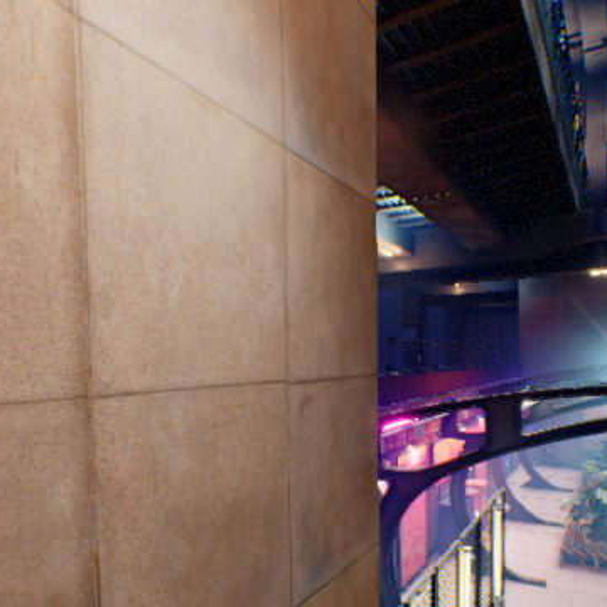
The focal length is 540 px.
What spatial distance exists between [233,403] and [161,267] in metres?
0.85

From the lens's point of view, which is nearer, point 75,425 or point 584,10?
point 75,425

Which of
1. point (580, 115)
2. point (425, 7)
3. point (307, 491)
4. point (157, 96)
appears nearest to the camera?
point (157, 96)

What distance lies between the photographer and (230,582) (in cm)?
281

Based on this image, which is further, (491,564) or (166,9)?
(491,564)

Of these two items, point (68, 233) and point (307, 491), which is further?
point (307, 491)

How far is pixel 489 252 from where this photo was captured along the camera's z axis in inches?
1221

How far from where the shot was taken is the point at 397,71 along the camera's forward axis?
15109 millimetres

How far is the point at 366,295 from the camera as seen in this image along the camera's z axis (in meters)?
4.63

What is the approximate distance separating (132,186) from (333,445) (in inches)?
92.1

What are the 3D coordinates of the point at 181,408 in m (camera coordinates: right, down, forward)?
(-0.59, 0.53, 2.62)

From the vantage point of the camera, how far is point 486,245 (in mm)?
30211

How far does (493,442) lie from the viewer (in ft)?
36.5

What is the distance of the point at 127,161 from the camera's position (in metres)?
2.50

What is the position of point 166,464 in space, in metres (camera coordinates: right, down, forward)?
(-0.65, 0.77, 2.50)

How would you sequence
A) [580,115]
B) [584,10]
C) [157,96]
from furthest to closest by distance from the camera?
[580,115] → [584,10] → [157,96]

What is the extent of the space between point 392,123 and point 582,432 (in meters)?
9.44

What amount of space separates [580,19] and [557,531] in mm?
31759

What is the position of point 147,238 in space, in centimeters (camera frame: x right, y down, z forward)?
(-70, -27, 255)

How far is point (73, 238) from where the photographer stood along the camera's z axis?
222 centimetres

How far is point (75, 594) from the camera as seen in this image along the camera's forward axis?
6.62 ft

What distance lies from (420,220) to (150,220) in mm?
29386

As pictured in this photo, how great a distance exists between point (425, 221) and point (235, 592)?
96.1ft
